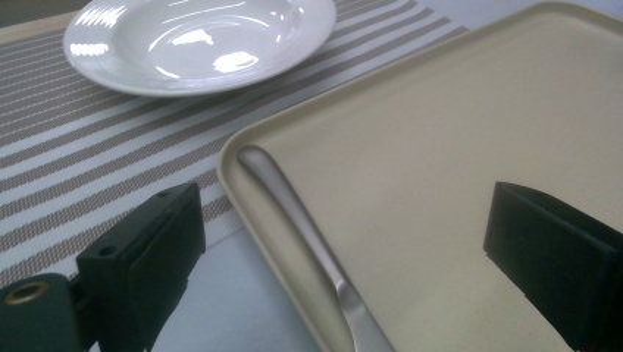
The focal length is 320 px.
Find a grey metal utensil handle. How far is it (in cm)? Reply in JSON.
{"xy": [372, 333], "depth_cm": 14.4}
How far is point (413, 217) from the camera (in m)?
0.18
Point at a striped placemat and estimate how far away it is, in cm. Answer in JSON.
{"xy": [100, 145], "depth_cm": 21.3}
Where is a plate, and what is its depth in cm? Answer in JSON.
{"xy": [156, 47], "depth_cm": 27.8}
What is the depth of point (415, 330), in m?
0.15
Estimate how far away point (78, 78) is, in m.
0.26
